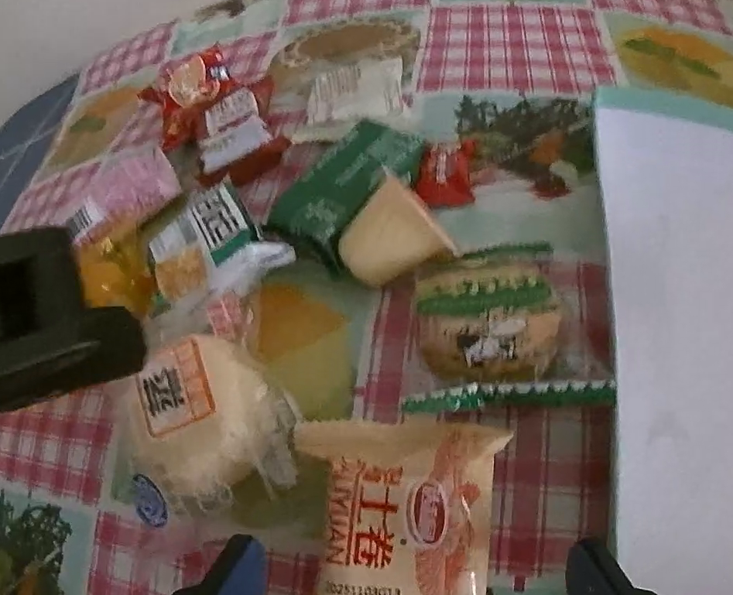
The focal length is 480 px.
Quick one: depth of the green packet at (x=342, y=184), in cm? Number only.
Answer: 20.3
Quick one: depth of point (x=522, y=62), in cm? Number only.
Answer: 26.8
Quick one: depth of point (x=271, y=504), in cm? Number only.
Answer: 16.2
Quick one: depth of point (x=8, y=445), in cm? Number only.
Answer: 21.7
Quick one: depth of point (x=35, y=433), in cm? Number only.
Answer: 21.4
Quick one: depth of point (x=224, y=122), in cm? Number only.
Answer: 26.1
